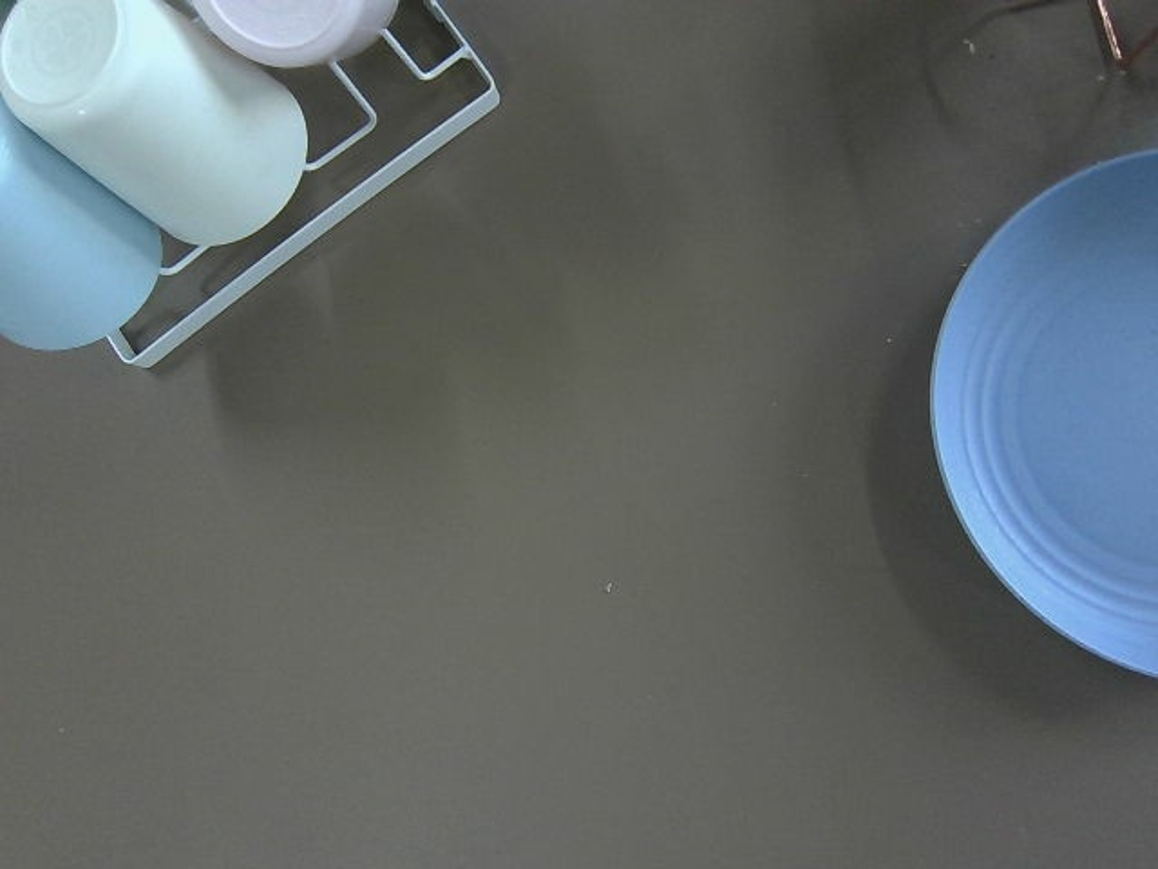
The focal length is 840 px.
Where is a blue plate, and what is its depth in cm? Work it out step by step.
Position in the image: (1046, 348)
Edge pixels: (1044, 194), (1044, 620)
Size in pixels = 620 - 194 = 426 px
True size ≈ 18.0 cm
Distance from the camera = focal length × true size / size in pixels = 840 × 18.0 / 426 = 35.5 cm
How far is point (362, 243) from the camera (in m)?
0.419
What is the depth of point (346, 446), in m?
0.410
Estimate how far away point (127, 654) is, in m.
0.411
